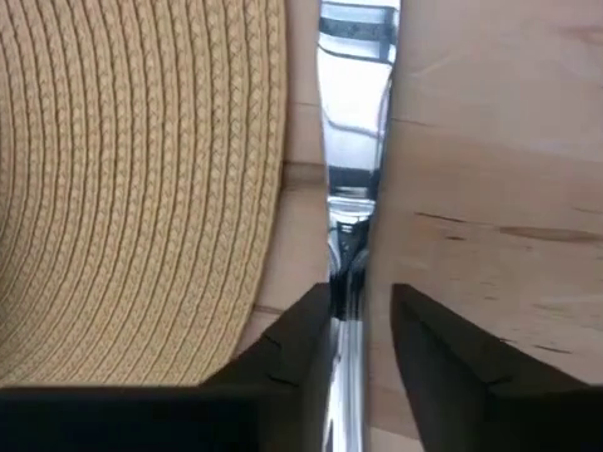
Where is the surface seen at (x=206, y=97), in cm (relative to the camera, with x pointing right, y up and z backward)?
(-2.5, 3.5, -11.1)

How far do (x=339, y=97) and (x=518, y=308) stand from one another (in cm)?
7.1

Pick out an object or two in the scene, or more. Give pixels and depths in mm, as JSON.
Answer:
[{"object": "knife", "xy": [356, 138], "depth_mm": 101}]

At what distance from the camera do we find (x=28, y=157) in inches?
5.13

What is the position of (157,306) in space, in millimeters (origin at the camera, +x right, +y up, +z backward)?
(-46, -26, -133)

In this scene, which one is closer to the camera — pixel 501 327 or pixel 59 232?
pixel 501 327

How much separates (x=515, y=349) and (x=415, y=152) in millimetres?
53

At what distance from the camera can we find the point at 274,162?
0.361 feet

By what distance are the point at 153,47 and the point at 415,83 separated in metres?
0.070

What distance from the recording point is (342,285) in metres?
0.111

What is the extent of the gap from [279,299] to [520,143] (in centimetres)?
7.7

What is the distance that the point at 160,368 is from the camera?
0.139 meters

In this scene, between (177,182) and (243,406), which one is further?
(177,182)

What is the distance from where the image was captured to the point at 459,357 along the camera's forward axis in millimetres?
64

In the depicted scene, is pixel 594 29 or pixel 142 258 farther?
pixel 142 258

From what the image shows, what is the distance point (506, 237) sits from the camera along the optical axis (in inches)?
3.94

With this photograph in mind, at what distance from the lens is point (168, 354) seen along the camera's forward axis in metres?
0.137

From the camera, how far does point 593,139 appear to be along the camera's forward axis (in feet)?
0.294
